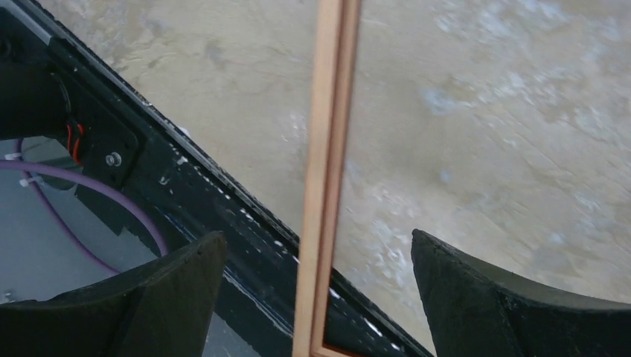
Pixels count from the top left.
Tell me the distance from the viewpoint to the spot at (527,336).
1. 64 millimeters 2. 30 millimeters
1. 64 millimeters
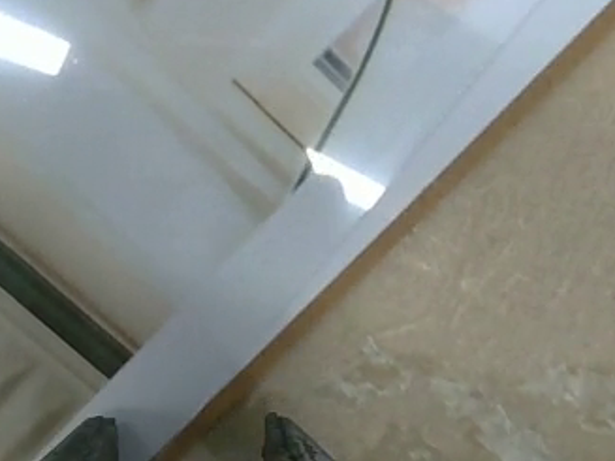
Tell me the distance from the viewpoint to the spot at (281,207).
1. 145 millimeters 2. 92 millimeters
1. 145 millimeters
